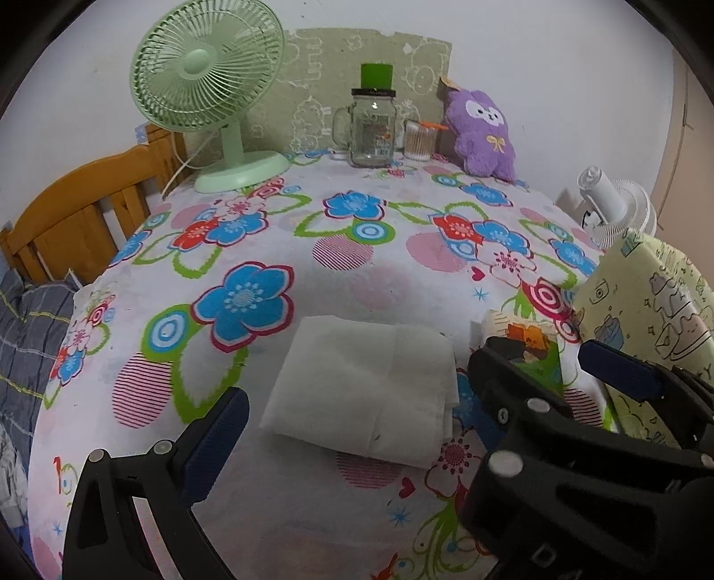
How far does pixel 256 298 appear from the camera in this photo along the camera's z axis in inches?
7.78

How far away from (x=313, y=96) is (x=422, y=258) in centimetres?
44.3

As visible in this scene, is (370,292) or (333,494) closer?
(333,494)

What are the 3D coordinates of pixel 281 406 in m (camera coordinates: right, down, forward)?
(-0.037, 0.045, 0.123)

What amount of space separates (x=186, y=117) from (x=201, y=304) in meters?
0.27

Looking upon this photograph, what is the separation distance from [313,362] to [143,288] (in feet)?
0.67

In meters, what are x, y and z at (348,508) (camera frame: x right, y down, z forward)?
(-0.006, 0.092, 0.105)

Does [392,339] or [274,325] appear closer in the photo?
[392,339]

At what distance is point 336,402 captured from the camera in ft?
0.39

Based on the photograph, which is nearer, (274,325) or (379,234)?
(274,325)

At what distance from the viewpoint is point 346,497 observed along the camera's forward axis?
0.358 ft

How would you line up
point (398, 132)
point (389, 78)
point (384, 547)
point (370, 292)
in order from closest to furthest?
point (384, 547) → point (370, 292) → point (389, 78) → point (398, 132)

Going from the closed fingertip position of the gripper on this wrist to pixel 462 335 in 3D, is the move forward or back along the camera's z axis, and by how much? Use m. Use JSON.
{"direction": "forward", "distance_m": 0.048}

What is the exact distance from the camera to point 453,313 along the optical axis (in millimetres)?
193

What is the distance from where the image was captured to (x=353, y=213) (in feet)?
0.97

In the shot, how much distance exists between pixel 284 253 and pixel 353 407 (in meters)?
0.17

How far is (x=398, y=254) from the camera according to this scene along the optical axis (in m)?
0.24

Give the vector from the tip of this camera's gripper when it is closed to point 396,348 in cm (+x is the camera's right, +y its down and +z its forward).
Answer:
(1.8, -1.7, 0.3)

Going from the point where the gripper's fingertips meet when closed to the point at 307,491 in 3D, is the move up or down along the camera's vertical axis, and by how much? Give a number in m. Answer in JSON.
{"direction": "down", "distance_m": 0.052}

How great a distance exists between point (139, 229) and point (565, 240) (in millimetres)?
605

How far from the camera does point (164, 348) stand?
0.16 m

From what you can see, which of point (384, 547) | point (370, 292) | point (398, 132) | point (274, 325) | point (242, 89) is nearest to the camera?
point (384, 547)

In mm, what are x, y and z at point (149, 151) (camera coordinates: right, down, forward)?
(-433, -331, 364)

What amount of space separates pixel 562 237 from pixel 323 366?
0.37m

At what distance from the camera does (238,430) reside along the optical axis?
0.321 ft

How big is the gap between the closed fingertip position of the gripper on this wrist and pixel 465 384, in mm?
67

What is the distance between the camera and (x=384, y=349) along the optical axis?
0.13 m
